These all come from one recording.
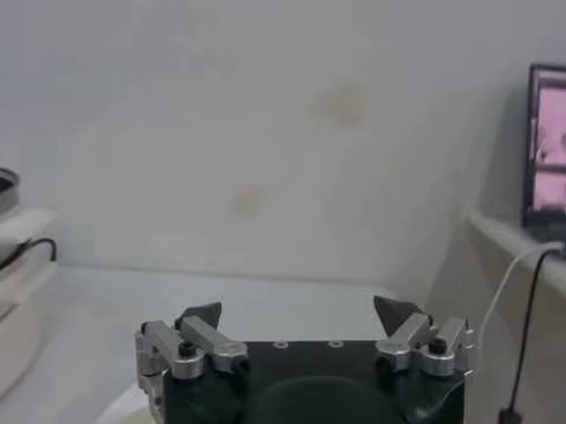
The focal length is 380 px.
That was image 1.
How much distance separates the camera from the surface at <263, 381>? The depth is 139 millimeters.
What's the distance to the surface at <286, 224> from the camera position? Roughly 679 millimeters from the viewpoint.
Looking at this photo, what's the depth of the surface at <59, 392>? The depth is 418 millimeters.
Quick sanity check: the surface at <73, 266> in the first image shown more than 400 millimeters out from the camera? Yes
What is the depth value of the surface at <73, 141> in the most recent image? The depth is 634 millimeters.
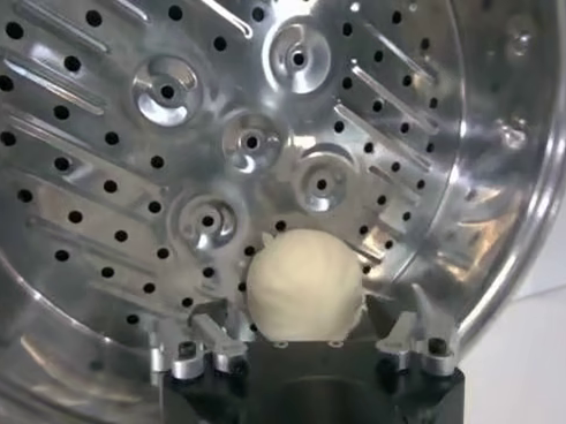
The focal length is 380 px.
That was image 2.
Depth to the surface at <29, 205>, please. Depth: 189 millimeters.
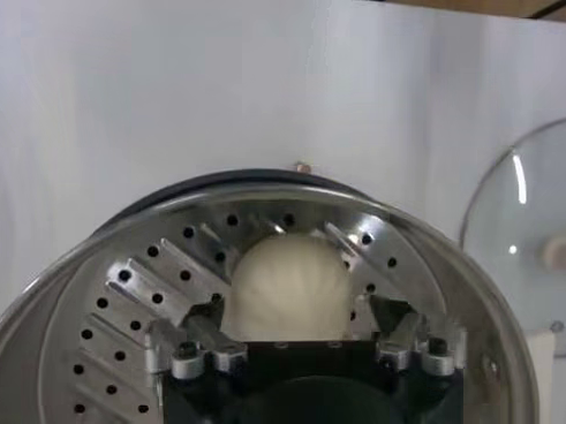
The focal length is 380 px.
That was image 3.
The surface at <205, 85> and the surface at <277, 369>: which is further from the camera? The surface at <205, 85> lies farther out.
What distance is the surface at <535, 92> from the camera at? Estimated at 410 millimeters.
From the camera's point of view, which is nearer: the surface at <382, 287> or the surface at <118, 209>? The surface at <382, 287> sits closer.
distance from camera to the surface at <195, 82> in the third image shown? About 357 millimeters.
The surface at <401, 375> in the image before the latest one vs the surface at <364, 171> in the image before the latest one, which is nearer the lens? It's the surface at <401, 375> in the image before the latest one.
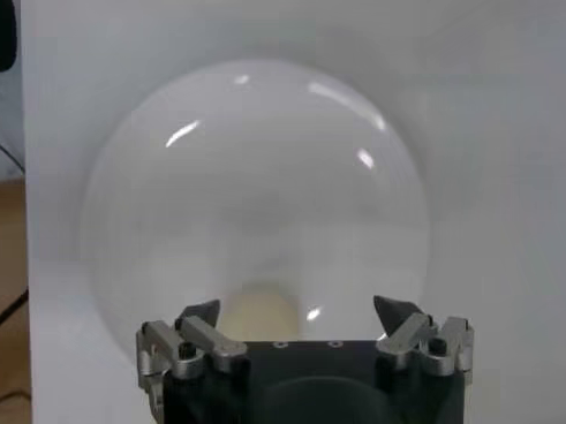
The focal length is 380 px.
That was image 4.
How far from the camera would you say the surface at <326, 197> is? Roughly 368 millimeters from the viewpoint.
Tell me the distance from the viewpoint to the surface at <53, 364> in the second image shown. It's 183 millimeters away.
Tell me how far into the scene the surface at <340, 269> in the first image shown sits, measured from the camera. 706 millimeters or so.
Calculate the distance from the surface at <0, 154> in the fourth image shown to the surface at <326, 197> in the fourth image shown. Somewhere around 756 millimeters.
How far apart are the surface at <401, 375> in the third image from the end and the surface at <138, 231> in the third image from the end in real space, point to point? Somewhere around 152 millimeters.
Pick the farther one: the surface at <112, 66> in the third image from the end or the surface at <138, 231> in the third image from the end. The surface at <138, 231> in the third image from the end lies farther out.
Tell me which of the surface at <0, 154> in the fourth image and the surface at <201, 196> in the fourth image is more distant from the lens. The surface at <0, 154> in the fourth image, by depth.
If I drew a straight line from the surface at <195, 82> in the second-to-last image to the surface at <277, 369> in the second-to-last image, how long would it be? Straight line: 290 millimeters.
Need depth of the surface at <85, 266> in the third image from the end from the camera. Depth: 208 millimeters.
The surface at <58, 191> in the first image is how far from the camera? 660 millimeters or so.
